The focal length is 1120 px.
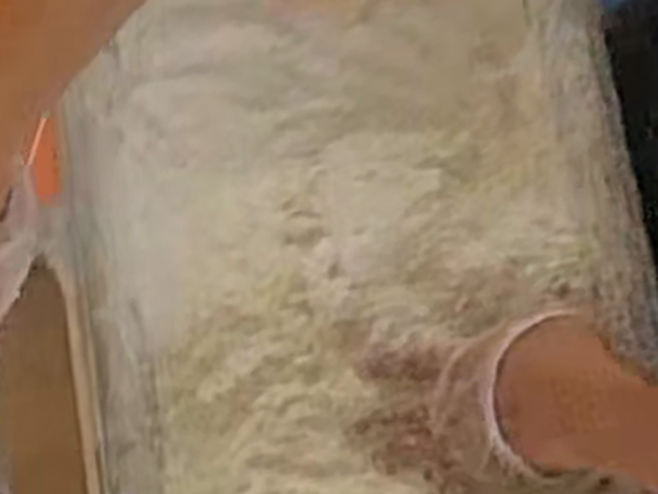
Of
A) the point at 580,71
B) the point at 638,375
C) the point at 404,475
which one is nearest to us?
the point at 638,375

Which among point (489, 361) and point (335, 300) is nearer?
point (489, 361)

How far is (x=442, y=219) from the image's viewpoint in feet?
2.44

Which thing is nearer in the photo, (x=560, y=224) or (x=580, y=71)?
(x=580, y=71)

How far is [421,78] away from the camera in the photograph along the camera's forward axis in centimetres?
79.1

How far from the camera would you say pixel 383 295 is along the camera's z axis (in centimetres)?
74.2

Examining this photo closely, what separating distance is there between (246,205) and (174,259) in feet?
0.21

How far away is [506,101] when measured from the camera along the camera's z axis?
2.490 ft

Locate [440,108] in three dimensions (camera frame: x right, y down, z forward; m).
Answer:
(0.078, -0.098, 0.788)

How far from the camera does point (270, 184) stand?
30.98 inches

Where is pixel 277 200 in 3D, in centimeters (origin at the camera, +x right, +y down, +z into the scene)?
(-3.6, -3.3, 78.5)

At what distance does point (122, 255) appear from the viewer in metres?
0.76

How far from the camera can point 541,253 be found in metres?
0.73

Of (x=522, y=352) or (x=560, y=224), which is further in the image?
(x=560, y=224)

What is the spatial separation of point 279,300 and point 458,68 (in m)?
0.21

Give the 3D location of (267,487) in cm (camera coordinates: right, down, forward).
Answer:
(-4.0, 15.5, 73.4)

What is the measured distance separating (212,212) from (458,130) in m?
0.18

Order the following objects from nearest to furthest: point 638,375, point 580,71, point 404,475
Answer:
point 638,375 → point 580,71 → point 404,475

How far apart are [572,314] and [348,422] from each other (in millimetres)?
171

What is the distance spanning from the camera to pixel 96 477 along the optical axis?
62.3 centimetres

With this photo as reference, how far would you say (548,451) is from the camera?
2.023ft

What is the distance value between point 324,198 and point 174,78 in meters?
0.14

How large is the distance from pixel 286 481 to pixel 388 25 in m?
0.32
